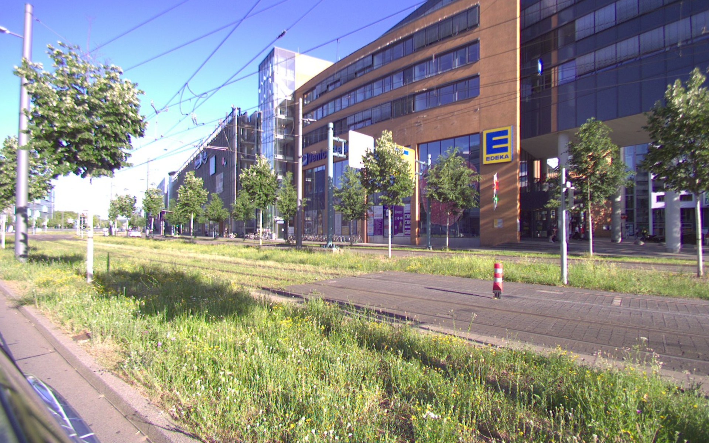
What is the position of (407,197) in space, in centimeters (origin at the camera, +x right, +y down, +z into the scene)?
(282, -107, 1784)

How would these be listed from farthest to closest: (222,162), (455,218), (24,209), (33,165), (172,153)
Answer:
(222,162), (455,218), (172,153), (33,165), (24,209)

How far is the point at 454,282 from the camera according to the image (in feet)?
37.9

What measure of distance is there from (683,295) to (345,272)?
977 cm

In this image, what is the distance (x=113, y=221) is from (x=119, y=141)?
191 feet

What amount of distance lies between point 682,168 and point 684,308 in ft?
21.9

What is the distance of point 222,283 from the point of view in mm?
10640

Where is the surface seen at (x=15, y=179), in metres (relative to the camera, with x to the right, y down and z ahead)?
(-14.35, -1.72, 15.86)

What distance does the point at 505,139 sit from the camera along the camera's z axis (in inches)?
1260

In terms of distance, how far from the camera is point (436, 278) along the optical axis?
41.2 feet

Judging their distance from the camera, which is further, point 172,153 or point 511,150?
point 511,150

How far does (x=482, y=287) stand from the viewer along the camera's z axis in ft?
34.5

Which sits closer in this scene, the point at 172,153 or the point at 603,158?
the point at 603,158

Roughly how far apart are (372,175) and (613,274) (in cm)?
1017

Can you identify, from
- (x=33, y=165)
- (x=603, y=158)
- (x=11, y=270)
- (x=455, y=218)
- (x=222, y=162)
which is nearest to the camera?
(x=11, y=270)

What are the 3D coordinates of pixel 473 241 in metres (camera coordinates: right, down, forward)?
(11.60, 1.96, 34.38)

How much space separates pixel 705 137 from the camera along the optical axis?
12.0m

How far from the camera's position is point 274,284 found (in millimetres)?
11229

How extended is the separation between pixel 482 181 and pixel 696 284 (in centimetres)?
2365

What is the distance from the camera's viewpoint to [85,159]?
27.0 feet

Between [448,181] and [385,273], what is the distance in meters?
14.9

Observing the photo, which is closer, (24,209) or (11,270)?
(11,270)

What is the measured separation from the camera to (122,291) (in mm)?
8396
